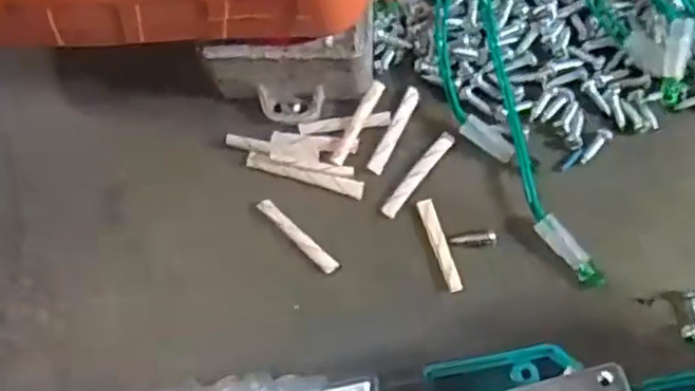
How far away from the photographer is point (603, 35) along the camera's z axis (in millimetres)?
236

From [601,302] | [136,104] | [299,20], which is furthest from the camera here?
[136,104]

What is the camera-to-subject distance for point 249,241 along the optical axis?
22.7 centimetres

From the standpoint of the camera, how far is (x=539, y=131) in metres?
0.229

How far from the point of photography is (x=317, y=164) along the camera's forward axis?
0.227 metres

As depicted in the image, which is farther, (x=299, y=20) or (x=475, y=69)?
(x=475, y=69)

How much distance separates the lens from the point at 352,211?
0.741 ft

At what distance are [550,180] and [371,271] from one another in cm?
6.4

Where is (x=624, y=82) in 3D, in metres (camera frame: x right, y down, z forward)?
(0.090, -0.036, 0.232)

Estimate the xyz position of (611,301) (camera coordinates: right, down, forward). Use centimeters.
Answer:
(7.9, 3.2, 21.4)

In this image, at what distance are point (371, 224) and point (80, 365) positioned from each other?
0.315ft

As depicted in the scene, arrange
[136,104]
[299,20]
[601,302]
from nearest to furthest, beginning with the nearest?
[299,20] < [601,302] < [136,104]

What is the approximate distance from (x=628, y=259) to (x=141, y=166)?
15.7cm

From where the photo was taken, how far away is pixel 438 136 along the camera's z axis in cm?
22.9

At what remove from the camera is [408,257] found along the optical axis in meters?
0.221

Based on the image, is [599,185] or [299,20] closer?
[299,20]

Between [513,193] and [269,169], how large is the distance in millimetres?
77

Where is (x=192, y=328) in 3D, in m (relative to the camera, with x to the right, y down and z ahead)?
(-0.047, 0.040, 0.217)

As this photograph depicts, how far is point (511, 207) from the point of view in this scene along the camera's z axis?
225mm

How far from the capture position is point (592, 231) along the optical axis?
222 mm

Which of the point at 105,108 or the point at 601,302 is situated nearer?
the point at 601,302

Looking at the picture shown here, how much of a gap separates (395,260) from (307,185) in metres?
0.037

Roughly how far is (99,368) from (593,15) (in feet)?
0.627
